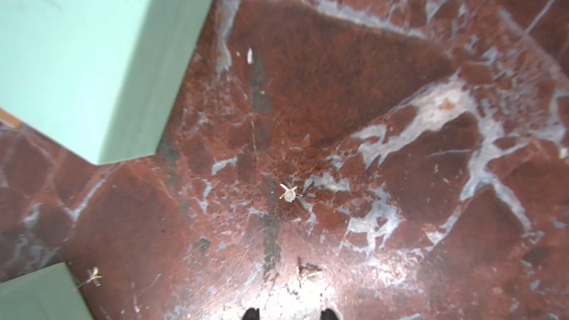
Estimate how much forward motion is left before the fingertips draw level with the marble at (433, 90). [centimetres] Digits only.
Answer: 5.0
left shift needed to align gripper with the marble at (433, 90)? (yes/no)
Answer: no
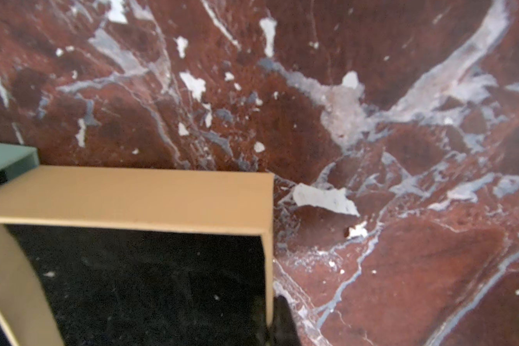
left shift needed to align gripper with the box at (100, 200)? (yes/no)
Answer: yes
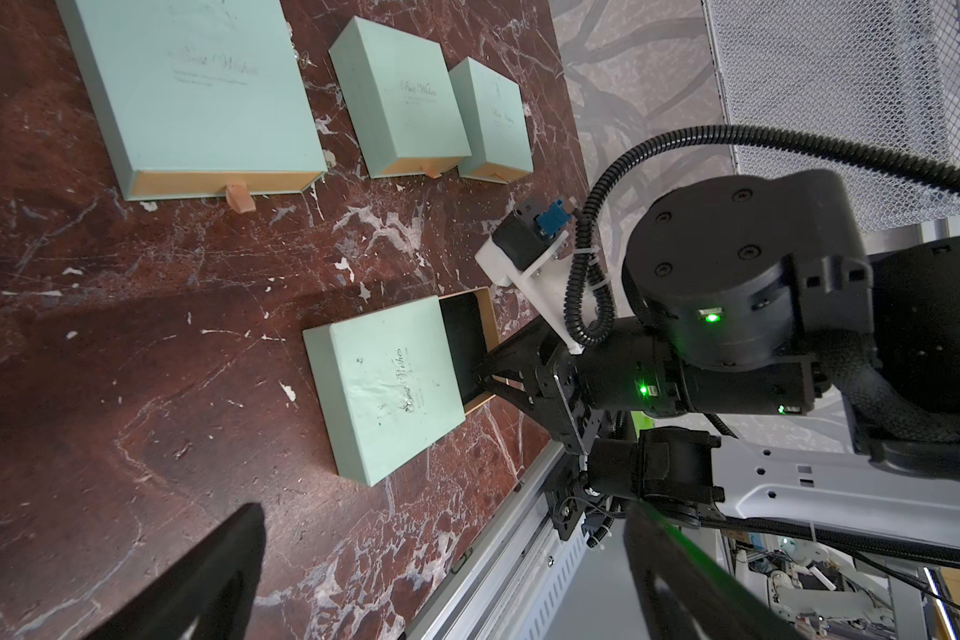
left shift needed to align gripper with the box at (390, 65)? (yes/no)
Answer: yes
